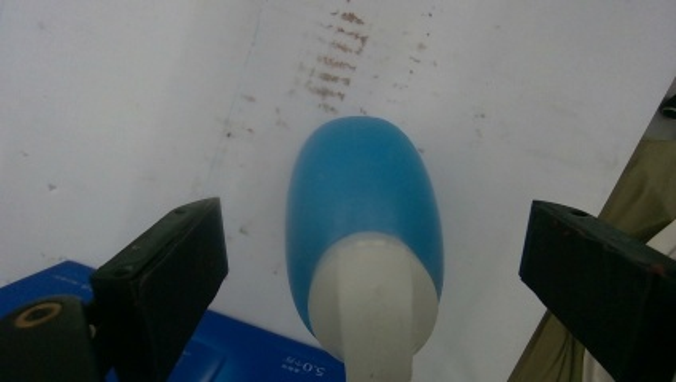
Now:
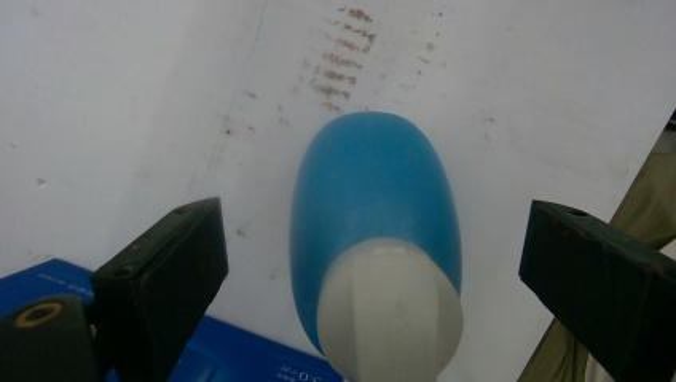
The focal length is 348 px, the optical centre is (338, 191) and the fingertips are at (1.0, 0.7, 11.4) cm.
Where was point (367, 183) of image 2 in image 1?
[356, 183]
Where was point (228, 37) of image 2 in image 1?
[226, 43]
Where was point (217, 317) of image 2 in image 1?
[223, 313]
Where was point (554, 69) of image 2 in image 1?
[543, 64]
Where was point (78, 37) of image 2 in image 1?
[82, 47]
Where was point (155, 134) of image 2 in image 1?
[158, 138]
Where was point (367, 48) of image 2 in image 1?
[360, 50]
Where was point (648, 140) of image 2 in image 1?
[637, 130]
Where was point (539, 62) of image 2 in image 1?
[528, 59]
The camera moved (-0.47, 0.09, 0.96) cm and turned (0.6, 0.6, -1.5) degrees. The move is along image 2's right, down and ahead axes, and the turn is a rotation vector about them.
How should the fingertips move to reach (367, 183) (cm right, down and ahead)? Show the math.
In image 1: (356, 183)
Lens distortion: small, but the shift is too small to rely on once the turn is undone
Depth ≈ 11.4 cm
Right of the camera = (x - centre x) × depth / focal length = (367 - 338) × 11.4 / 348 = 1.0 cm
Down from the camera = (y - centre y) × depth / focal length = (183 - 191) × 11.4 / 348 = -0.3 cm
Offset = (right, down, depth) - fingertips = (1.0, -0.3, 11.4) - (1.0, 0.7, 11.4) = (0.0, -1.0, 0.0) cm
Between the fingers? yes
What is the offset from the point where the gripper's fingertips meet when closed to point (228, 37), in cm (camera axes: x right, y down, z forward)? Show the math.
In image 1: (226, 43)
Lens distortion: small
Corrected for the turn = (226, 43) rotated by (-0.6, -0.6, 1.5) degrees = (226, 44)
Parallax in y = 44 - 37 = 7 px, too small to triangulate
Depth ≈ 24.4 cm
Right of the camera ≈ -7.7 cm
Down from the camera ≈ -11.0 cm
Offset = (right, down, depth) - fingertips = (-7.7, -11.0, 24.4) - (1.0, 0.7, 11.4) = (-8.7, -11.7, 13.0) cm
Between the fingers? no
